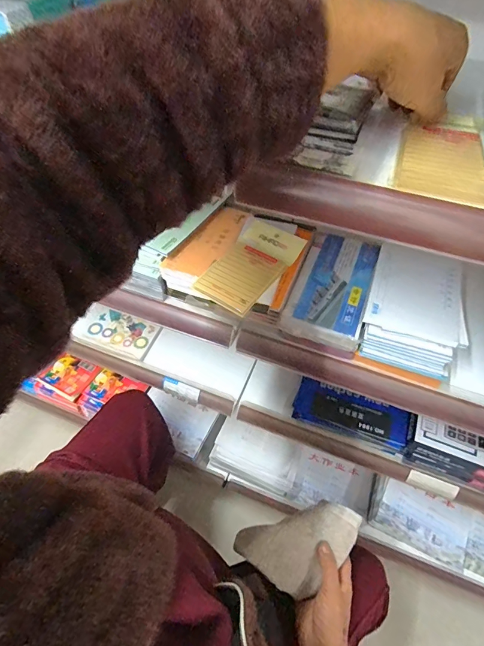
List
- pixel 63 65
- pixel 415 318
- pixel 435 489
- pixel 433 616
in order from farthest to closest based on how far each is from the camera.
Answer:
pixel 433 616 > pixel 435 489 > pixel 415 318 > pixel 63 65

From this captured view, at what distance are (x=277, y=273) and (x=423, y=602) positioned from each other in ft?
3.07

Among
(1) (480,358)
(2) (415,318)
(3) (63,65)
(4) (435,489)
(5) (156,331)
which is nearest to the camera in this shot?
(3) (63,65)

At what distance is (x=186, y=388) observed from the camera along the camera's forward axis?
0.73 m

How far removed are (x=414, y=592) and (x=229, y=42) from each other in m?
1.14

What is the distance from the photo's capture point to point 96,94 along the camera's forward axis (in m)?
0.17

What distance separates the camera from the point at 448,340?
417 millimetres

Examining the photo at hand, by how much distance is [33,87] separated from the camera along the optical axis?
0.527 feet

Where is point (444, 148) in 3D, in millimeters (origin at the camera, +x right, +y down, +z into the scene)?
(172, -148, 315)

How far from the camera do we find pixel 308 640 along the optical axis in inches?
17.70

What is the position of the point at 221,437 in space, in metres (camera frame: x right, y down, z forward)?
(-0.047, 0.269, 0.869)

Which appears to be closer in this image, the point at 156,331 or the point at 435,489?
the point at 435,489

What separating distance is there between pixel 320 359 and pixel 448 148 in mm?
276

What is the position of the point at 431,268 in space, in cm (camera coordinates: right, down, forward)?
(24.6, -7.0, 48.2)

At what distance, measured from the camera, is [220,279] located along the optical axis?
1.528ft

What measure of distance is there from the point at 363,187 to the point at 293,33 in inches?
4.96

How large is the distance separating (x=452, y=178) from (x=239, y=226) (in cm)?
32.8

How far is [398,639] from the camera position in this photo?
876 mm

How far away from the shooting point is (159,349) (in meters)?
0.78

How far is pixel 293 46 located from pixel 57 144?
13.5cm

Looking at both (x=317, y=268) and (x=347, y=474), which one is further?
(x=347, y=474)

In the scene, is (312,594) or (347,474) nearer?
(312,594)

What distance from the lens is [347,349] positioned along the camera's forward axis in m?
0.45
